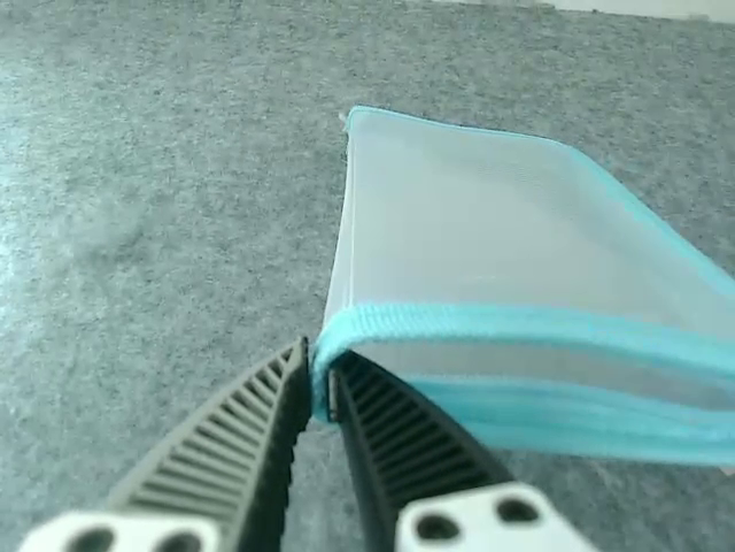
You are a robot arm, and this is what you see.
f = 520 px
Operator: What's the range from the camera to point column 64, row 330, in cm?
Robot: 23.1 cm
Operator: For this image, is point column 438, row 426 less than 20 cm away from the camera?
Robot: yes
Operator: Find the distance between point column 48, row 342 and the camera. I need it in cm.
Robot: 22.8 cm
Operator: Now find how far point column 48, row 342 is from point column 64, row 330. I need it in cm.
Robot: 0.8 cm
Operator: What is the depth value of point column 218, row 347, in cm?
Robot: 22.9 cm
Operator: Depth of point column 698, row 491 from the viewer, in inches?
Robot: 8.0 in
